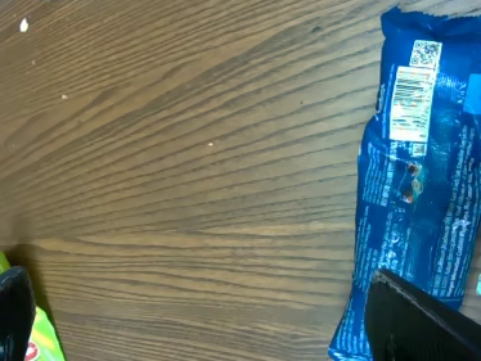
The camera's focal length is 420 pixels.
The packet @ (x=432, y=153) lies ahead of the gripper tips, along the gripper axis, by 0.10 m.
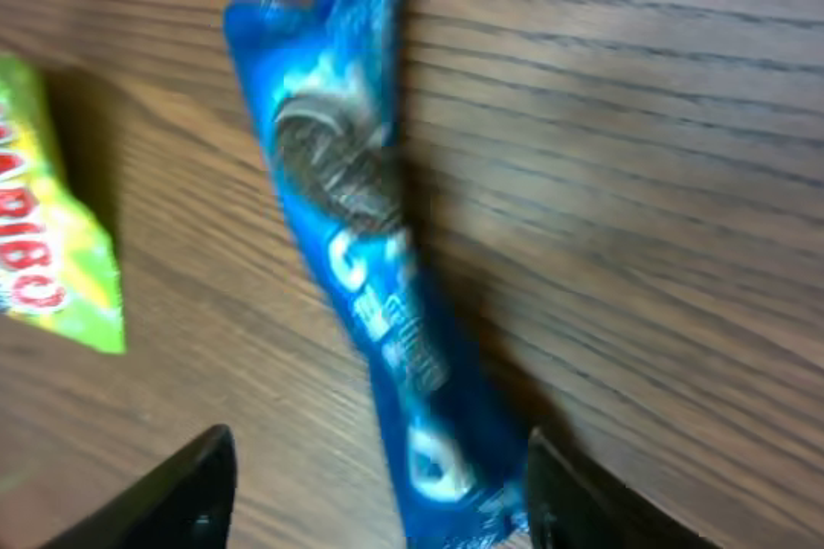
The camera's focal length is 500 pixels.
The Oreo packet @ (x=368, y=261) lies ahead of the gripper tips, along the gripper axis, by 0.06 m.
